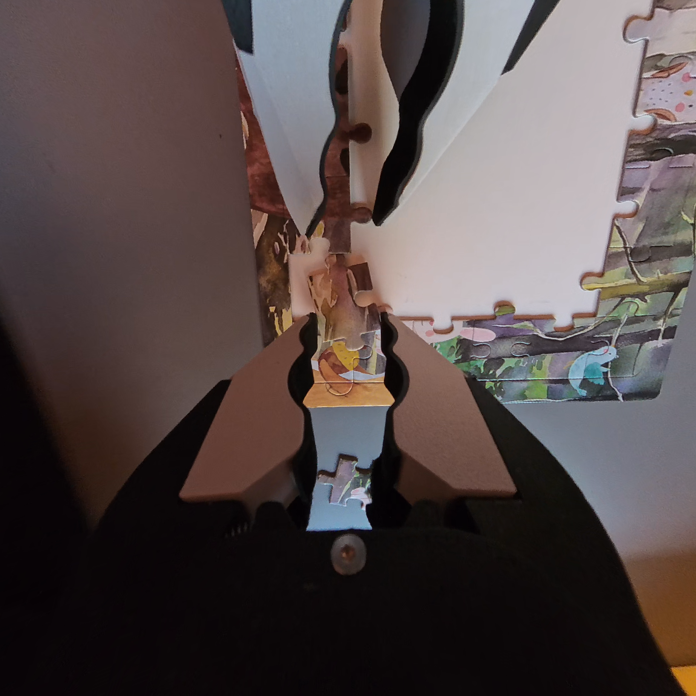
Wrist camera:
Tell me how far into the scene point (34, 311) sits, measured from the camera. [m] About 0.158 m.
Can you tell how far point (137, 17) is from the camera? [m] Roughly 0.124 m.
Determine the distance from point (137, 17) to point (34, 311). [m] About 0.142 m, straight-line.
